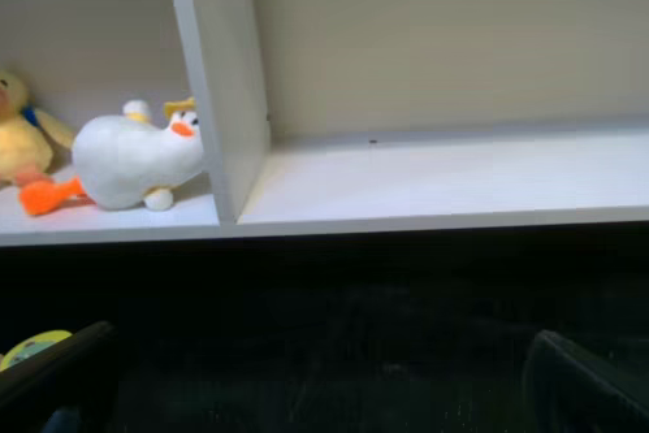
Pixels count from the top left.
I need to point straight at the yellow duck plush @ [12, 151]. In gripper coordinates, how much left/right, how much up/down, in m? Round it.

0.31 m to the left, then 0.08 m down

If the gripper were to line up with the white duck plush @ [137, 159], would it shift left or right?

Left

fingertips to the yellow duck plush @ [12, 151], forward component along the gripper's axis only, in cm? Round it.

30 cm

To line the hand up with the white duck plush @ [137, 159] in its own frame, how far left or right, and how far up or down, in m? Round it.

0.15 m to the left, then 0.05 m down

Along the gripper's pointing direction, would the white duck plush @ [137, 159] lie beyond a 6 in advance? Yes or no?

Yes

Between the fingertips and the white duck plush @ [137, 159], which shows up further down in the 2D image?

The fingertips

